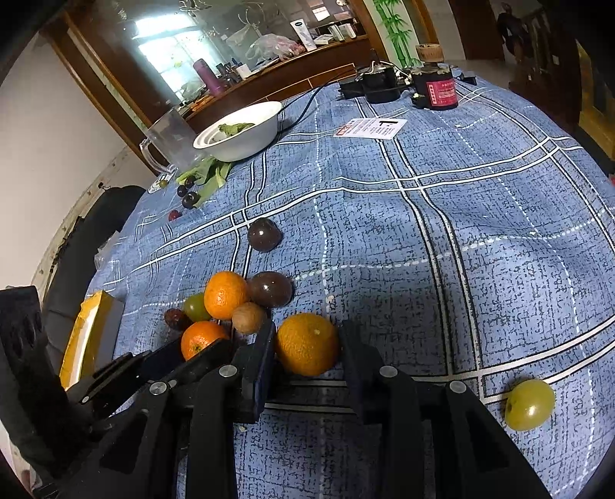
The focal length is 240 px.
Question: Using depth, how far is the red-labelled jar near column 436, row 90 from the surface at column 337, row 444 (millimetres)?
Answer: 348mm

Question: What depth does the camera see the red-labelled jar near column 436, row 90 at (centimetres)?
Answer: 19cm

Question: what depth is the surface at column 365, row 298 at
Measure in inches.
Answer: 5in

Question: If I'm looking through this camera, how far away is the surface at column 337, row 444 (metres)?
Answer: 0.09m

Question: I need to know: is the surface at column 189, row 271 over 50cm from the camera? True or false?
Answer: false

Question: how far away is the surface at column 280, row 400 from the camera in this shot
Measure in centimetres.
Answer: 12cm

